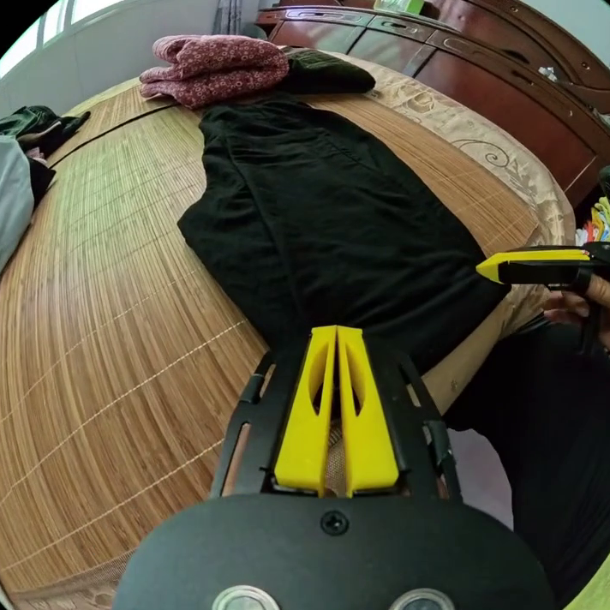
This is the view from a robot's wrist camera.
Of point column 493, row 169 and the black pants at column 323, row 216, the more remote from the camera is point column 493, row 169.
Point column 349, row 221 lies at roughly 26.2 centimeters from the camera.
Point column 182, row 194 sits 30.3 centimeters from the camera.
As the crow flies, the black pants at column 323, row 216 to point column 418, row 446 is 25.0 centimeters.
Point column 493, row 169 and point column 349, row 221 are 56.8 centimeters apart.
